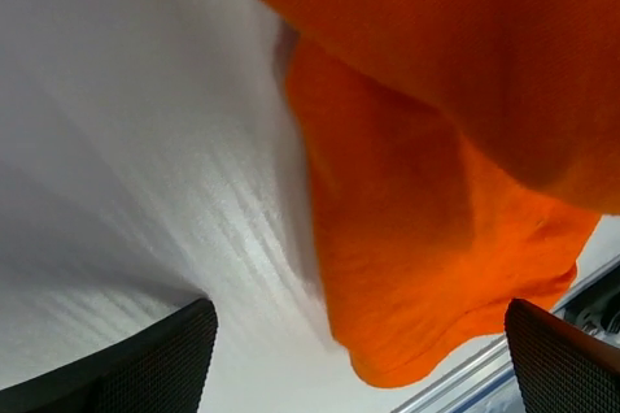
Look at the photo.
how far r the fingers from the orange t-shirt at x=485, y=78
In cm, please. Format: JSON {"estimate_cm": 8.3}
